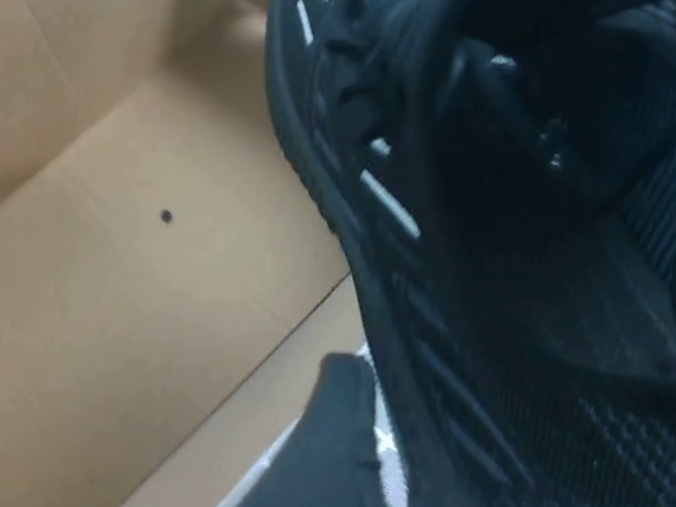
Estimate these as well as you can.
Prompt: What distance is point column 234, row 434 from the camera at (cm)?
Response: 32.0 cm.

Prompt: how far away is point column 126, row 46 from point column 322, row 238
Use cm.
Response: 15.4 cm.

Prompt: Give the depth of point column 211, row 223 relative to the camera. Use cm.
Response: 46.1 cm.

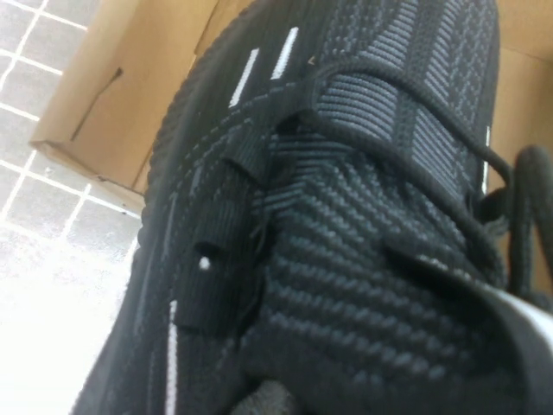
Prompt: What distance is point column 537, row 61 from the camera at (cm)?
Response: 36.8 cm.

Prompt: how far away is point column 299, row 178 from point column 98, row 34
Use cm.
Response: 20.5 cm.

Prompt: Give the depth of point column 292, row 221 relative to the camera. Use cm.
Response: 9.2 cm.

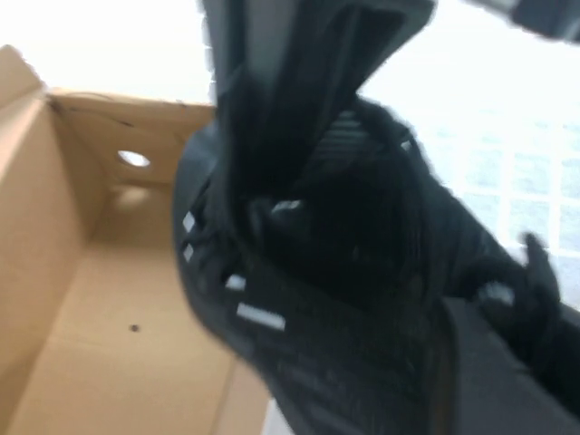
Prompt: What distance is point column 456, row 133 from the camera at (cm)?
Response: 51.3 cm.

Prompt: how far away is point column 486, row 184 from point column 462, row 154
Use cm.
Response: 3.7 cm.

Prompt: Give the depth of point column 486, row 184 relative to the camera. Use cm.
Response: 48.3 cm.

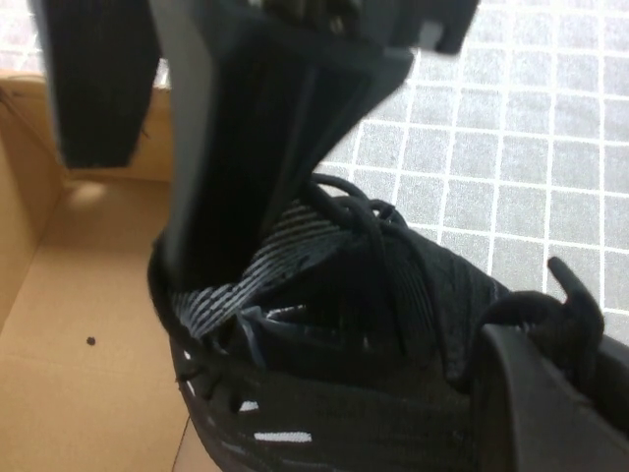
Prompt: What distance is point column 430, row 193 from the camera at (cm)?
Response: 48.2 cm.

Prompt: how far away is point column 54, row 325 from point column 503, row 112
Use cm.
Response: 40.5 cm.

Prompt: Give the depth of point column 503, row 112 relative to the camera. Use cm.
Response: 50.7 cm.

